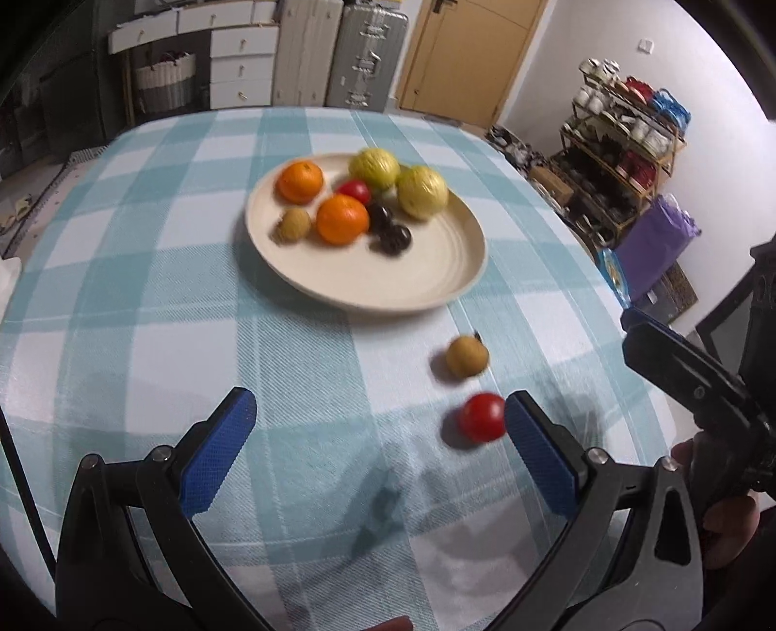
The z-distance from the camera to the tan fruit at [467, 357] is 17.9 centimeters.
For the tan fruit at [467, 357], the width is 2.8 centimeters.
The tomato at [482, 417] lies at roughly 15.3 centimeters from the camera.
